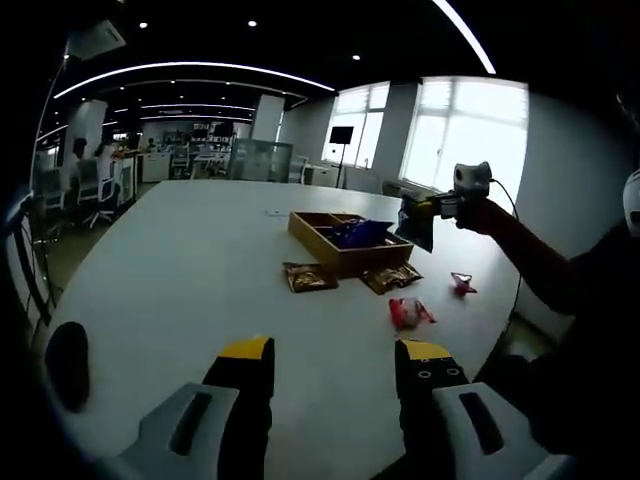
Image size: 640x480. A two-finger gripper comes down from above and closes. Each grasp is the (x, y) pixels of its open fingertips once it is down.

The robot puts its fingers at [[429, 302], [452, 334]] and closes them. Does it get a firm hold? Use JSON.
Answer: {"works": false, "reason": "misses"}

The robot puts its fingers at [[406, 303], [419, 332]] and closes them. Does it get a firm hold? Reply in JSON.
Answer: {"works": true}

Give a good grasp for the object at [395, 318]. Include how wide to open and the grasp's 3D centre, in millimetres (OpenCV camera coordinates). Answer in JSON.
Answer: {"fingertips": [[397, 298], [410, 338]], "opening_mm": 85, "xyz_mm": [97, 98, 261]}

